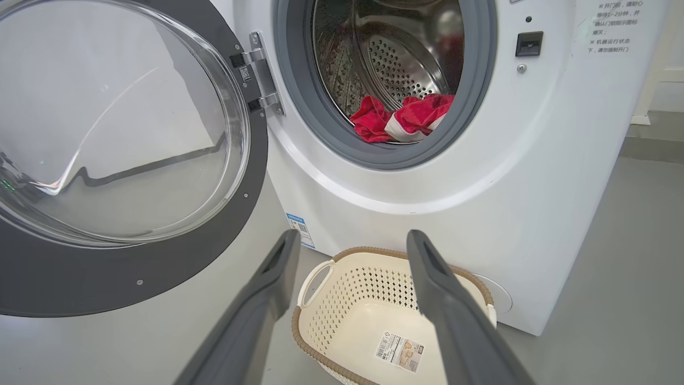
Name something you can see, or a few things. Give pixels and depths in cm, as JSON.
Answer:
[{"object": "drum", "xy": [400, 68], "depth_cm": 66.7}]

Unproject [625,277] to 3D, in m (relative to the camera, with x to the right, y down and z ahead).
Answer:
(0.545, 0.163, 0.488)

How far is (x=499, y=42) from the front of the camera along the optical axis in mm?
263

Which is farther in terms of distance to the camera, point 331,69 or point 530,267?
point 331,69

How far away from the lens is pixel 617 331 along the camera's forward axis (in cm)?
41.8

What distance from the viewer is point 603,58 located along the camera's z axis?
0.691 feet

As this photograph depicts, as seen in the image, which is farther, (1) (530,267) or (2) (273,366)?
(2) (273,366)

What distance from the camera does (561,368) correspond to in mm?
396

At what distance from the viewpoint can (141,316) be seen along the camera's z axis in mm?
662

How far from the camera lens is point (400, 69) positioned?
2.195ft

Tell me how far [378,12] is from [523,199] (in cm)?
54.0

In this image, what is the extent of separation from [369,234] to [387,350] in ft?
0.687

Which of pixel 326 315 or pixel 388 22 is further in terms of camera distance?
pixel 388 22

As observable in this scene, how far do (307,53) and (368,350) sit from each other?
1.761 ft

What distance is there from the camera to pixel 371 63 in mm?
687

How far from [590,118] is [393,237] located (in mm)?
330

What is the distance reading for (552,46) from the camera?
0.238m

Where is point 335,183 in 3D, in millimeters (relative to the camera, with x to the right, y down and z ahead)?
(-13, -17, 529)
